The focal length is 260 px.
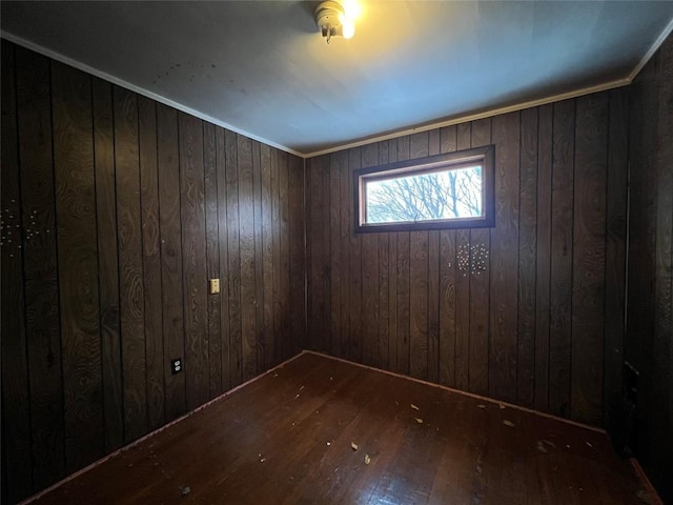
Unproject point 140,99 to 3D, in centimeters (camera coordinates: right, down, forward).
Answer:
(-124, -97, 162)

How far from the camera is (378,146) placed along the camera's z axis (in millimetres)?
2438

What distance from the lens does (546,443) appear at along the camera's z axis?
1553mm

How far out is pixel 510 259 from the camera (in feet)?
6.21

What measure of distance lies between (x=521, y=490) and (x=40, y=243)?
105 inches

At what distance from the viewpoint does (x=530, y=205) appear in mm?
1825

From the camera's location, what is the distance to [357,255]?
8.46 ft

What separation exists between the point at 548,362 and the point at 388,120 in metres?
2.16

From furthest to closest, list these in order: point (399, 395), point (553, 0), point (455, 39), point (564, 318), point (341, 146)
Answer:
point (341, 146) > point (399, 395) > point (564, 318) > point (455, 39) > point (553, 0)

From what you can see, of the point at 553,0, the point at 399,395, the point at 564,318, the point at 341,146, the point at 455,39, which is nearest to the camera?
the point at 553,0

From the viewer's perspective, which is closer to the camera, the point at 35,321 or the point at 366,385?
the point at 35,321

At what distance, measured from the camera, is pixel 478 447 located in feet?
5.04

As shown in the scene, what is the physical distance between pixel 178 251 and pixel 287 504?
1616mm

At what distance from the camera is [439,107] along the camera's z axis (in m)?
1.88

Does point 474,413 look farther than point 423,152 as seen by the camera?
No

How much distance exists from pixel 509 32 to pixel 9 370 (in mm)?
2813

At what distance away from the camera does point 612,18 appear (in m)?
1.12

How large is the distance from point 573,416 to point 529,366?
364 millimetres

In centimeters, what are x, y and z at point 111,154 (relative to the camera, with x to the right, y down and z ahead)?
(-132, -58, 151)

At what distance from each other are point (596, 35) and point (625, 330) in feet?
5.41

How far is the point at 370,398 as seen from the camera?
2059 millimetres

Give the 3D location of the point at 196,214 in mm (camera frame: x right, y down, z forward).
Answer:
(-1057, -289, 1926)
